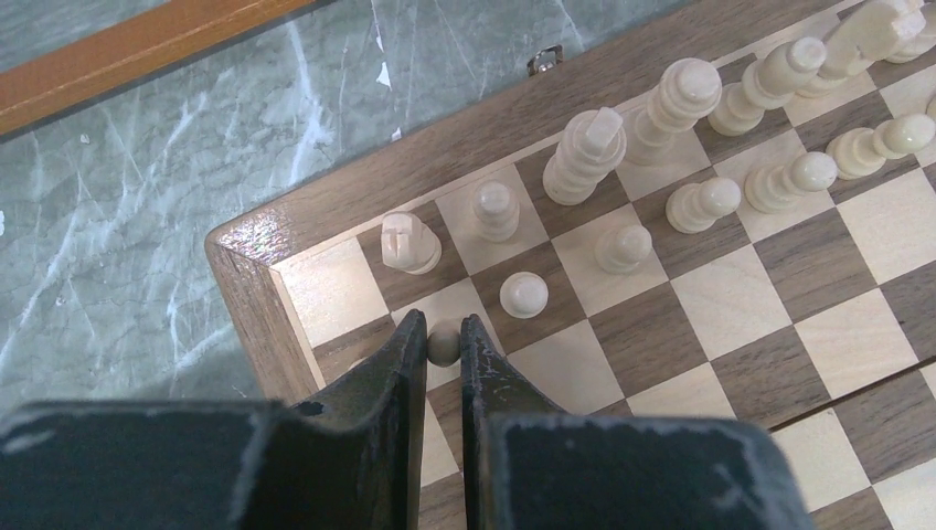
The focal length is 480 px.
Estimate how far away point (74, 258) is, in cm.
20.2
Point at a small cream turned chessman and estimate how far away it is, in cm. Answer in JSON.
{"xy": [593, 142], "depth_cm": 11.3}
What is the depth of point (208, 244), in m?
0.174
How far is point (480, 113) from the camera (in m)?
0.170
